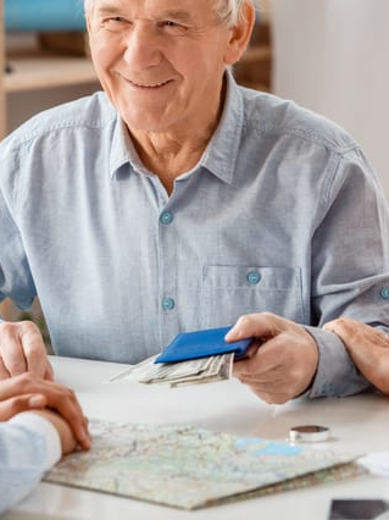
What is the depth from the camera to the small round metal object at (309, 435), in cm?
205.9
